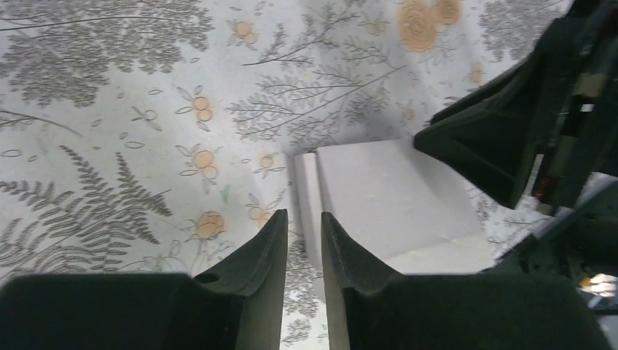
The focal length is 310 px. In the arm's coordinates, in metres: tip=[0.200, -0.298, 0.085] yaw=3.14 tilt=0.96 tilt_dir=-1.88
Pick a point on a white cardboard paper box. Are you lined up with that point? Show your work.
White cardboard paper box: at (393, 195)
Spot straight below the gripper: (263, 206)
Gap right in the image: about 0.082 m
Gap up in the image: about 0.009 m
Image right, in the arm's axes = (cos(yaw), sin(yaw)) = (cos(3.14), sin(3.14)) = (-1.000, 0.002)
Image up, in the arm's axes = (-sin(yaw), cos(yaw)) = (-0.002, -1.000)
Move = gap right * image right + gap up * image up = 0.082 * (-1.000, 0.002) + 0.009 * (-0.002, -1.000) = (-0.082, -0.009) m
Goal = tip + move = (0.200, -0.298) + (-0.082, -0.009) = (0.118, -0.307) m
Length of the move = sqrt((-0.082)^2 + (-0.009)^2) = 0.082 m
Lined up (within 0.02 m)? 0.082 >= 0.02, so no
